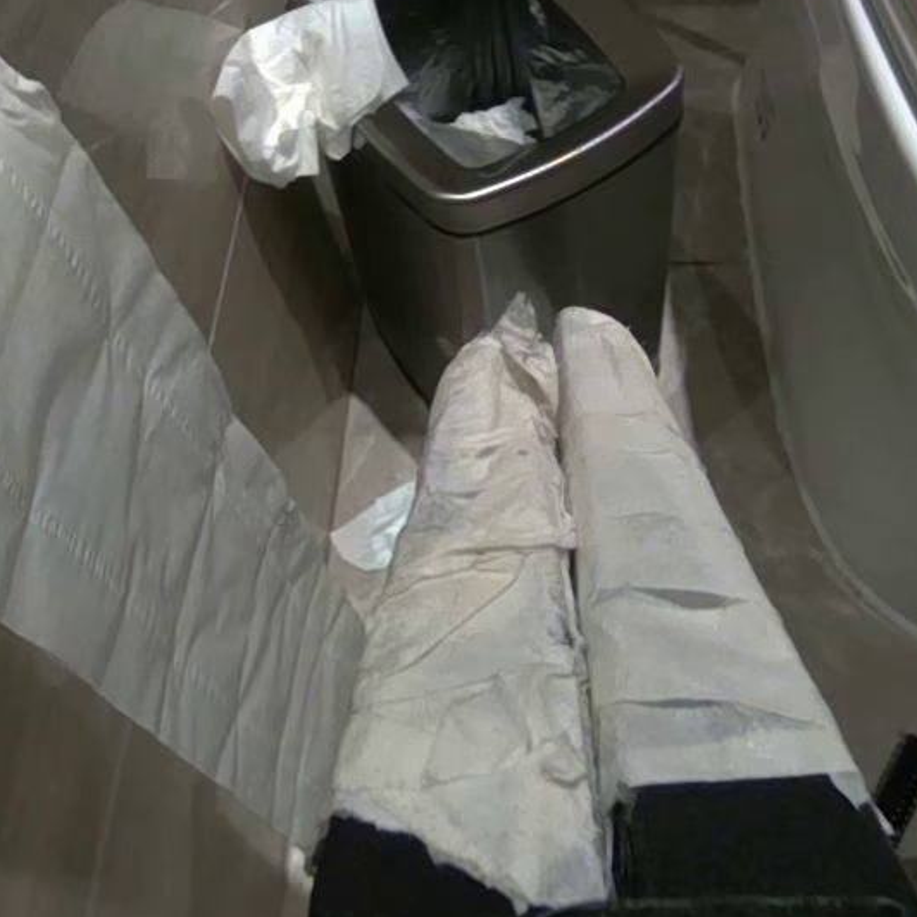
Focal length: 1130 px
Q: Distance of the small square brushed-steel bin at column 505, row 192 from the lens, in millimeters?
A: 593
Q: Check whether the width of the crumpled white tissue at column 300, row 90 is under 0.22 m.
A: yes
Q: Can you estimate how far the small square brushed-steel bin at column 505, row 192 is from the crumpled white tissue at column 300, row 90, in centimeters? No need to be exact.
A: 14
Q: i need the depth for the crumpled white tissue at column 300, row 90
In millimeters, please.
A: 637
